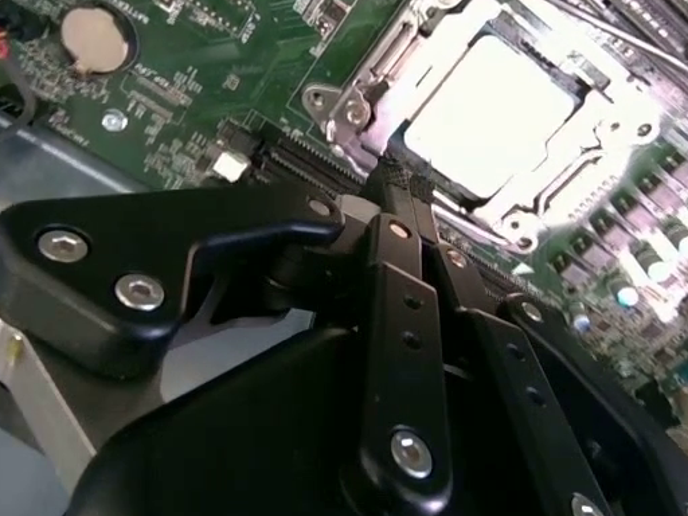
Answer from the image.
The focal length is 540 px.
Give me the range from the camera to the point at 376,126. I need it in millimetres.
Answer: Roughly 169 mm.
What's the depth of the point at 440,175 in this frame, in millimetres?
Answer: Roughly 182 mm.
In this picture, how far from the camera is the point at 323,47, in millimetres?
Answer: Roughly 163 mm.
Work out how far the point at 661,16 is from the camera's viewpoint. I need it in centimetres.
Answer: Roughly 15.0 cm.
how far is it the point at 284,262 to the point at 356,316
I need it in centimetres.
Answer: Roughly 2.1 cm.
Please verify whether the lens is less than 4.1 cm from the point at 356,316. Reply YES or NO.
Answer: NO.
